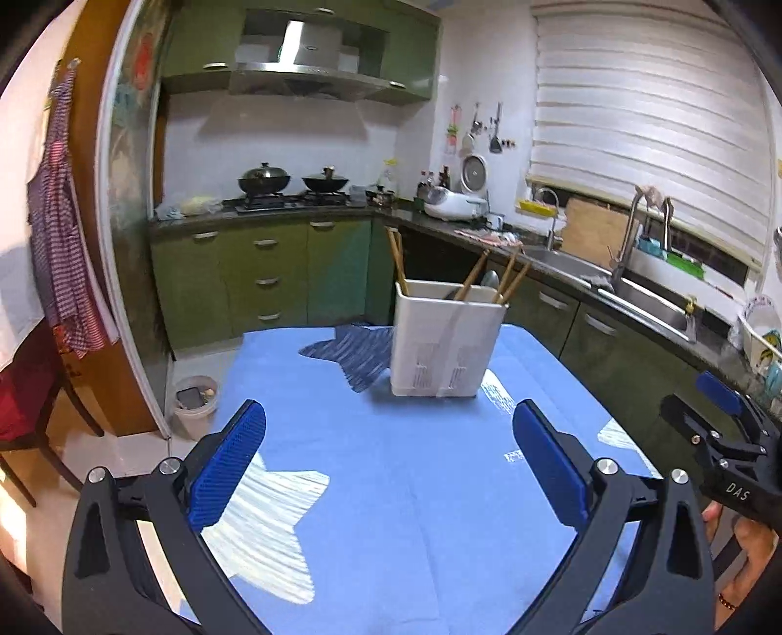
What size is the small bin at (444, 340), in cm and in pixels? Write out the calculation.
Actual size ≈ 16.5 cm
Edge pixels: (445, 396), (452, 284)
Apparent size = √((452 − 445)² + (396 − 284)²) = 112 px
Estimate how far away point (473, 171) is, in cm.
159.5
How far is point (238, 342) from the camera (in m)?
1.660
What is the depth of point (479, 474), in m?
0.315
